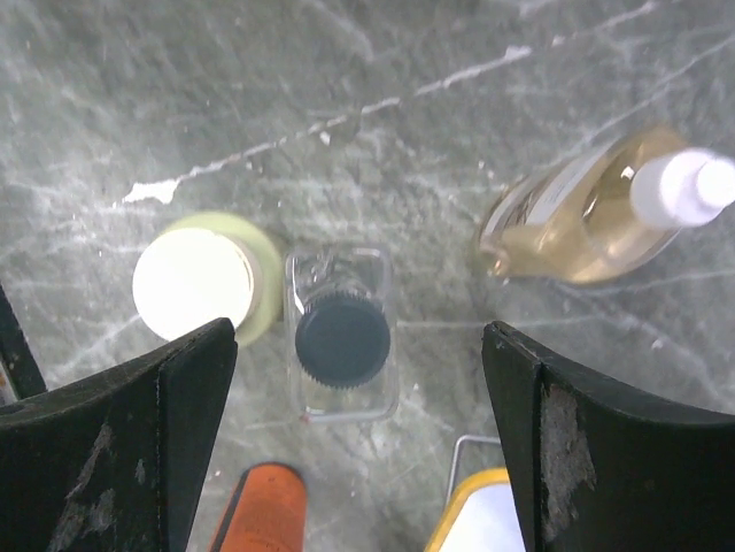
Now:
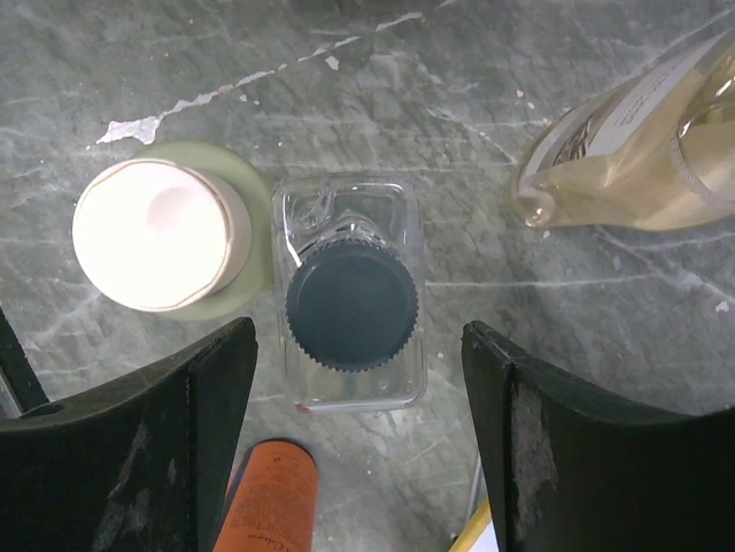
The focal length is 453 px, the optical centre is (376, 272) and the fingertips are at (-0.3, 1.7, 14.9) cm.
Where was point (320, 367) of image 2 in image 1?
[319, 386]
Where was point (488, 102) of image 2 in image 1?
[455, 171]
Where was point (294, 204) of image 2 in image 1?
[300, 264]
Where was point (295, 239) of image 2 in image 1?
[301, 291]
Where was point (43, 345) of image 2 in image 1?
[62, 377]
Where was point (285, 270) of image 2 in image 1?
[292, 314]
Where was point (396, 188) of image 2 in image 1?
[376, 252]
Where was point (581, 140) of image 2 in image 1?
[524, 210]
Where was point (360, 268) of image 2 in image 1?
[349, 313]
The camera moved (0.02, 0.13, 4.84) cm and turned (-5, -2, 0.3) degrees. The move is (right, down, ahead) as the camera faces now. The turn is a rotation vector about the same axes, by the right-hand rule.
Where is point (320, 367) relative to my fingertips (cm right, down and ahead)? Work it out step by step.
Same point in image 1: (319, 386)
Lens distortion: small
Corrected for the turn = (319, 386) rotated by (5, 2, -0.3) degrees = (336, 345)
Parallax in y = 345 − 367 = -22 px
Pixels from centre = 345 − 272 = 73 px
Depth = (focal length × move down − pixels from centre × move ahead) / parallax = (453 × 0.13 − 73 × 4.84) / (-22) = (58.89 − 353.32) / (-22) = -294.43 / (-22) = 13.4 cm
Right of the camera = (x − centre x) × depth / focal length = (320 − 376) × 13.4 / 453 = -1.7 cm
Down from the camera = (y − centre y) × depth / focal length = (367 − 272) × 13.4 / 453 = 2.8 cm
From the fingertips = (right, down, depth) − fingertips = (-1.7, 2.8, 13.4) − (-0.3, 1.7, 14.9) = (-1.4, 1.1, -1.5) cm
Between the fingers? yes
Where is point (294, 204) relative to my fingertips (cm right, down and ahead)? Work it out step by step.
Same point in image 1: (300, 264)
Lens distortion: small
Corrected for the turn = (300, 264) rotated by (5, 2, -0.3) degrees = (316, 225)
Parallax in x = 316 − 294 = 22 px
Pixels from centre = 316 − 376 = -60 px
Depth = (focal length × move right − pixels from centre × move ahead) / parallax = (453 × 0.02 − (-60) × 4.84) / 22 = (9.06 − (-290.4)) / 22 = 299.46 / 22 = 13.6 cm
Right of the camera = (x − centre x) × depth / focal length = (294 − 376) × 13.6 / 453 = -2.5 cm
Down from the camera = (y − centre y) × depth / focal length = (204 − 272) × 13.6 / 453 = -2.0 cm
From the fingertips = (right, down, depth) − fingertips = (-2.5, -2.0, 13.6) − (-0.3, 1.7, 14.9) = (-2.2, -3.7, -1.3) cm
Between the fingers? no
